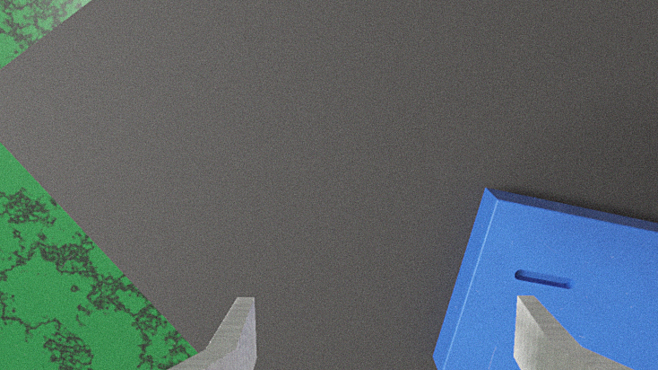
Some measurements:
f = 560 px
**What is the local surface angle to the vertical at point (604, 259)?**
90 deg

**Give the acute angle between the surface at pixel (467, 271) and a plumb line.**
0 deg

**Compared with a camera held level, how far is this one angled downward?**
72 deg

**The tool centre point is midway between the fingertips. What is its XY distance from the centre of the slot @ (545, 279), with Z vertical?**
4.8 in

